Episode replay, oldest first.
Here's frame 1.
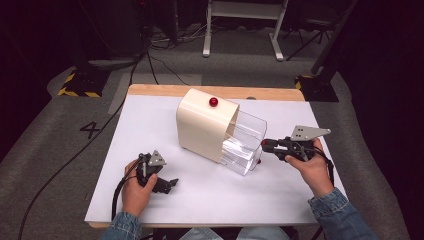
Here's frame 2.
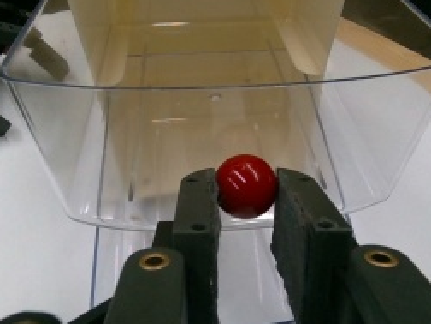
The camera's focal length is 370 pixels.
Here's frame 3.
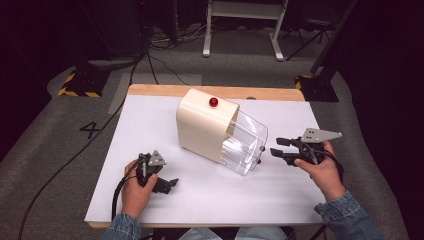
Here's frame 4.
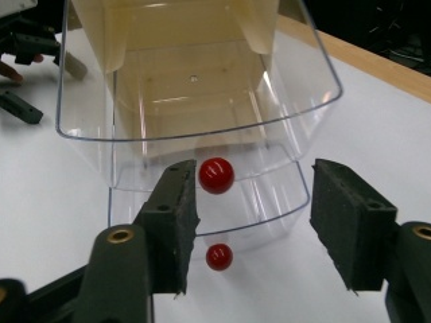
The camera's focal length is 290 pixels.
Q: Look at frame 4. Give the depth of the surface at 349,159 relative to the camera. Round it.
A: It's 11 inches away.
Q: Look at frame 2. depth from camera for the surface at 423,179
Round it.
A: It's roughly 12 inches from the lens.
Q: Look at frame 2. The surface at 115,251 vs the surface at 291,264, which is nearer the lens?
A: Should be the surface at 291,264.
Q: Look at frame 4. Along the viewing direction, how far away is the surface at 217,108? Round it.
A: Its depth is about 12 inches.
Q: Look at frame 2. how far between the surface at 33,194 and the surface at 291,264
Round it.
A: 10 inches or so.
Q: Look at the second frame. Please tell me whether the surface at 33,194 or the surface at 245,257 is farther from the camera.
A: The surface at 33,194, I'd say.
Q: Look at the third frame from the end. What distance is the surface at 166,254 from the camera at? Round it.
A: 3 inches from the camera.
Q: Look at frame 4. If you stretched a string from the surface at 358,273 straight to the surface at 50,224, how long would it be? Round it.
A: Roughly 10 inches in a straight line.
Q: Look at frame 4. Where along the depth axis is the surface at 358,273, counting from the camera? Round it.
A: Somewhere near 3 inches.
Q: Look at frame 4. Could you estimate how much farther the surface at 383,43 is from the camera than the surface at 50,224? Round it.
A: Just about 61 inches.
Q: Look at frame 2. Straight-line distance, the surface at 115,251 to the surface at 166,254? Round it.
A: ~7 inches
